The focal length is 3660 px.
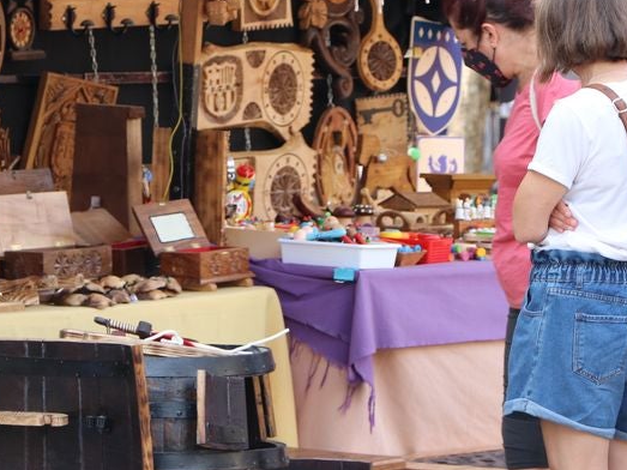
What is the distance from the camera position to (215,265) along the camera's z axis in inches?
420

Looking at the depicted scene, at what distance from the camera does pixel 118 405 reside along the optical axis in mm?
7585

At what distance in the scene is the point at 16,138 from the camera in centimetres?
1235

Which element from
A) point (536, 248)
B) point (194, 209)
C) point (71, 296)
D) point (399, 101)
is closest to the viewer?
point (536, 248)

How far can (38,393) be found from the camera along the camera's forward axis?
767 centimetres

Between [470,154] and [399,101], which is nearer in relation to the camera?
[399,101]

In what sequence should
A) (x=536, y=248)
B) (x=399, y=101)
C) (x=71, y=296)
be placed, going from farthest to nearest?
(x=399, y=101)
(x=71, y=296)
(x=536, y=248)

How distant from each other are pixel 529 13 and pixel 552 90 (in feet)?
1.45

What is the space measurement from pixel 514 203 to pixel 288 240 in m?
3.45

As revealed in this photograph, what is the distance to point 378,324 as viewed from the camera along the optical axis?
10.5 meters

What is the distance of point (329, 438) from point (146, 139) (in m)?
2.77

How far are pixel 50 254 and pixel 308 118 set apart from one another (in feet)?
13.5

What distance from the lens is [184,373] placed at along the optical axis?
780 centimetres

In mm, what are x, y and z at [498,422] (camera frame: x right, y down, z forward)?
(556, 565, 11052)

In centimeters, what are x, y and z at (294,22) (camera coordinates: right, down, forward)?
(-8, -84, 1445)

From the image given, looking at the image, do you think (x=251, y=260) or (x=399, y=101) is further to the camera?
(x=399, y=101)

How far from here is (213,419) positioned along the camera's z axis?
780 centimetres

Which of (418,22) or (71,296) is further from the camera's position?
(418,22)

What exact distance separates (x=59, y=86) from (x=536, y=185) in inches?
201

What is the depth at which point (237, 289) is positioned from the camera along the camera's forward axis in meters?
10.8

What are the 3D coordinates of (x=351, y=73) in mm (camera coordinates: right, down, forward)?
(156, -658, 14932)

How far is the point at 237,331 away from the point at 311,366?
291mm

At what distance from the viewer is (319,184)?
1467cm
